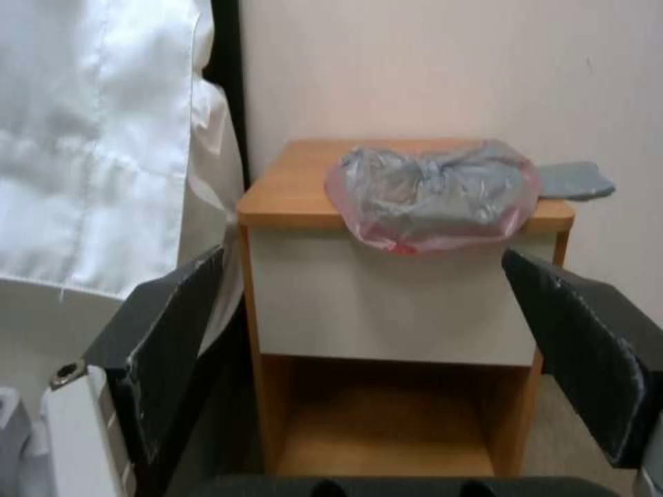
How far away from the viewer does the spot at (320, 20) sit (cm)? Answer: 62.3
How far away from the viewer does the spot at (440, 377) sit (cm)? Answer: 71.5
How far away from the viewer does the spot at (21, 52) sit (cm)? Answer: 12.6
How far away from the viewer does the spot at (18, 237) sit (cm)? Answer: 13.2
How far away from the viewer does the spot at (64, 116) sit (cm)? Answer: 13.4
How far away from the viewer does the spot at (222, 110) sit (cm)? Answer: 48.5
